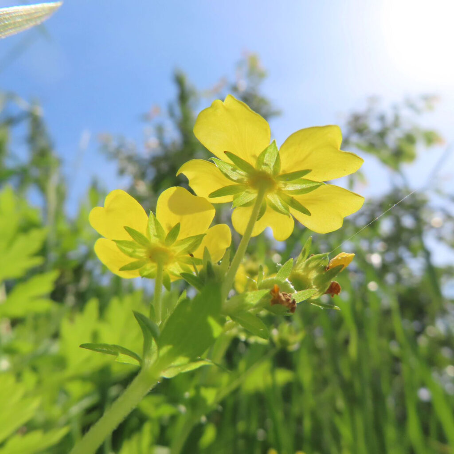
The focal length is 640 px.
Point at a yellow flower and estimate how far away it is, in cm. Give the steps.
Pixel: (272, 171)
Edge pixels: (194, 133), (360, 205)
Size in the image = √((360 - 194)² + (205 - 133)²) = 181 px
Real size ≈ 2.1 cm
Distance = focal length · real size / size in the image = 640 · 2.1 / 181 = 7.4 cm
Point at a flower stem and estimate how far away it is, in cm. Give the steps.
Pixel: (242, 245)
Edge pixels: (222, 299), (264, 189)
Size in the image = √((264 - 222)² + (299 - 189)²) = 118 px
Real size ≈ 1.3 cm
Distance = focal length · real size / size in the image = 640 · 1.3 / 118 = 7.1 cm
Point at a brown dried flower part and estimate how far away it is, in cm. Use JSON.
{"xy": [283, 299], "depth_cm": 6.9}
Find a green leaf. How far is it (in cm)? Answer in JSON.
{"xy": [192, 324], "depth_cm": 6.5}
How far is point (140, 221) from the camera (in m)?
0.078
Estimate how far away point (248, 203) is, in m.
0.080
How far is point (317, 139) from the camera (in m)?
0.071
